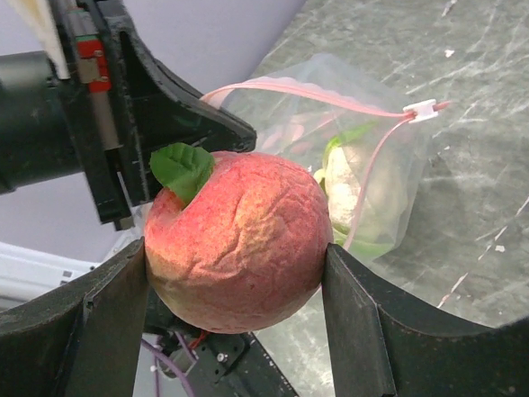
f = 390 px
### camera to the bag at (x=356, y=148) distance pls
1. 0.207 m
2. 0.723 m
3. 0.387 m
3

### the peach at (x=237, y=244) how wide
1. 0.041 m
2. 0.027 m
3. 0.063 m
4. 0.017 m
3

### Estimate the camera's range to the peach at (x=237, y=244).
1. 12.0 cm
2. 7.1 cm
1

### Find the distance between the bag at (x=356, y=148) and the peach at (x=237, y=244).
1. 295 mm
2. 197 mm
1

